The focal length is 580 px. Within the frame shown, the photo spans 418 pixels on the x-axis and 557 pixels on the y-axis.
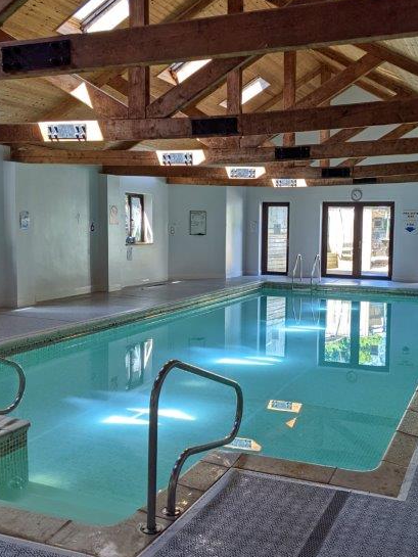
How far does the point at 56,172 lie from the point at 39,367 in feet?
15.8

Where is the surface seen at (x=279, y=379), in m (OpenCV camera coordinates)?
(0.80, 1.15, 6.59)

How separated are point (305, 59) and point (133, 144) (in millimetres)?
4311

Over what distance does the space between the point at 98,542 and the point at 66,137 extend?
4.97 m

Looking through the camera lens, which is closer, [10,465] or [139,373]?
[10,465]

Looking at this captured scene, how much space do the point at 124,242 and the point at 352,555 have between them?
33.5 feet

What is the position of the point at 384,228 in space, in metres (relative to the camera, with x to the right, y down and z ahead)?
(4.46, -1.27, 14.59)

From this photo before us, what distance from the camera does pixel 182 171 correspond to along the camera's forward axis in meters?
11.2

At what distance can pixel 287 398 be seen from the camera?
5909mm

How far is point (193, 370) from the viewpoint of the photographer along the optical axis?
9.26ft

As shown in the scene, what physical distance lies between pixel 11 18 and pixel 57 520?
6.11 m

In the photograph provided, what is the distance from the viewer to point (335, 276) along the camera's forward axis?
49.7 ft

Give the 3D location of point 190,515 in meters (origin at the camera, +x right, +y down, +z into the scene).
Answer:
(-0.08, 1.10, 2.72)

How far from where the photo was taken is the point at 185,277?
14607 millimetres

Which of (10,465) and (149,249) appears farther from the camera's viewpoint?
(149,249)

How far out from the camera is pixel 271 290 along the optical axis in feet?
45.3

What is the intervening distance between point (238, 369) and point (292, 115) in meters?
3.02

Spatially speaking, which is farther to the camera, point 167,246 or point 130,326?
point 167,246

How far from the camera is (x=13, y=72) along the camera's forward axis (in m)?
3.69

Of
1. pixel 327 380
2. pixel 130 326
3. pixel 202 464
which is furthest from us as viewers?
pixel 130 326

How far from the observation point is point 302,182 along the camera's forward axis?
467 inches

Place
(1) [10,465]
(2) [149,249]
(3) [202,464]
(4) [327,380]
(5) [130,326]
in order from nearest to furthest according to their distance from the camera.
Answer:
1. (3) [202,464]
2. (1) [10,465]
3. (4) [327,380]
4. (5) [130,326]
5. (2) [149,249]

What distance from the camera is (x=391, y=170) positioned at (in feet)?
31.9
